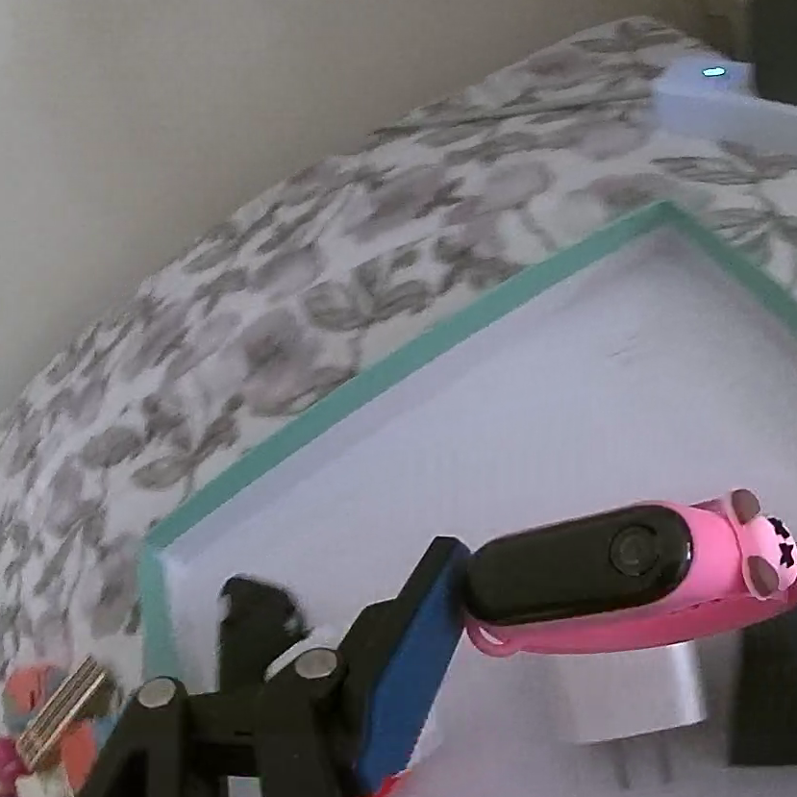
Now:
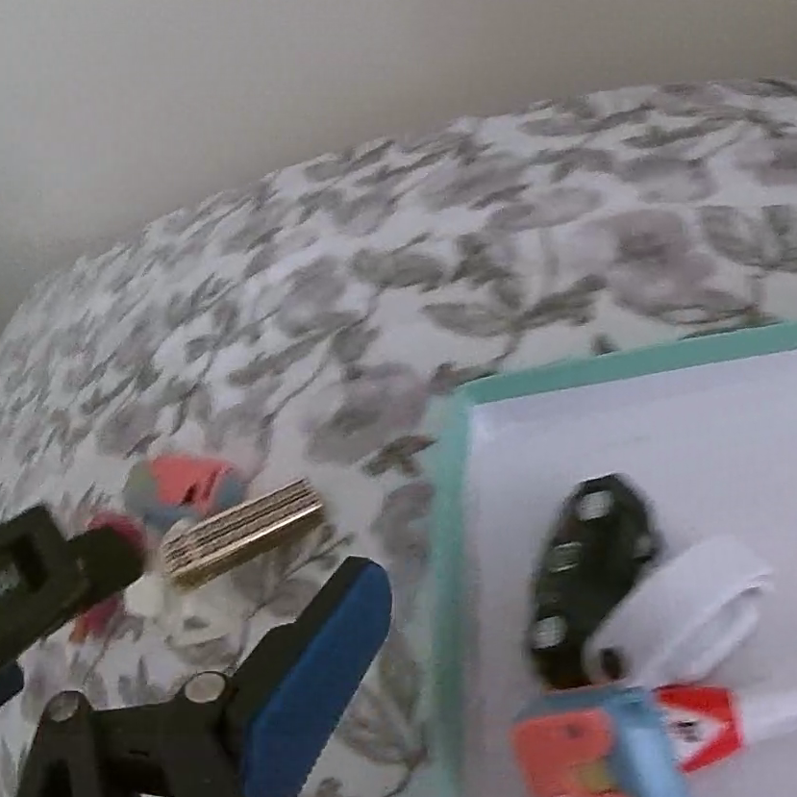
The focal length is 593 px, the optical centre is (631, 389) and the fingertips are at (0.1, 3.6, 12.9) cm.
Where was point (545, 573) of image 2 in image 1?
[218, 677]
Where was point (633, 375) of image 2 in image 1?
[252, 480]
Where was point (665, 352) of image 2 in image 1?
[269, 446]
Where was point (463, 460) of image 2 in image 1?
[165, 601]
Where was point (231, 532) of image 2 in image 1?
[55, 717]
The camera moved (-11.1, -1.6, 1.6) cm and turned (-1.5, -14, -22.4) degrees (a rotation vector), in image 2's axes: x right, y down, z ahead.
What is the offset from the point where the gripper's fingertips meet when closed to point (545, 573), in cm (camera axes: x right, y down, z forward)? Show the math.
Match in image 1: (218, 677)
Lens distortion: too large to triangulate
Depth: about 18.4 cm
Right of the camera: about -2.8 cm
Down from the camera: about 6.0 cm
Offset = (right, down, depth) - fingertips = (-2.8, 6.0, 18.4) - (0.1, 3.6, 12.9) = (-2.9, 2.4, 5.5) cm
Is that point where the fingertips would close? no
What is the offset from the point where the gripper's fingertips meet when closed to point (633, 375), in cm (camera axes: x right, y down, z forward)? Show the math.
Match in image 1: (252, 480)
Lens distortion: too large to triangulate
Depth: about 23.5 cm
Right of the camera = (x - centre x) * depth / focal length = (633 - 631) * 23.5 / 593 = 0.1 cm
Down from the camera = (y - centre y) * depth / focal length = (375 - 389) * 23.5 / 593 = -0.6 cm
Offset = (right, down, depth) - fingertips = (0.1, -0.6, 23.5) - (0.1, 3.6, 12.9) = (0.0, -4.2, 10.6) cm
Is that point where the fingertips would close? no
